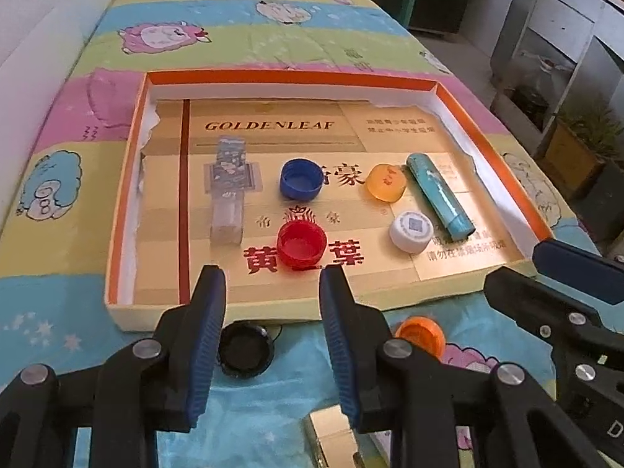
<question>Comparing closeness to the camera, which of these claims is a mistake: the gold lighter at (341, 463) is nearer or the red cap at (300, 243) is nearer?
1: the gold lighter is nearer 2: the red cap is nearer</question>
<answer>2</answer>
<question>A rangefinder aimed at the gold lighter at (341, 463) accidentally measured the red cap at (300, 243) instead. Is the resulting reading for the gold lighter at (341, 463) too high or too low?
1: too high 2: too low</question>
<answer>1</answer>
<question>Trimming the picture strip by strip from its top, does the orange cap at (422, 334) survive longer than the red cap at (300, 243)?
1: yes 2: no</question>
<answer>1</answer>
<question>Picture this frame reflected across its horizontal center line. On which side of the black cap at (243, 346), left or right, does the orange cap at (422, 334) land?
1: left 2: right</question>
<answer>2</answer>
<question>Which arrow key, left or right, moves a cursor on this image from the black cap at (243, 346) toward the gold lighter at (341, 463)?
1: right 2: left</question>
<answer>1</answer>
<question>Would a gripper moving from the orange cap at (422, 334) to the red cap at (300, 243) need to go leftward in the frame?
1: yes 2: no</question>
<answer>1</answer>
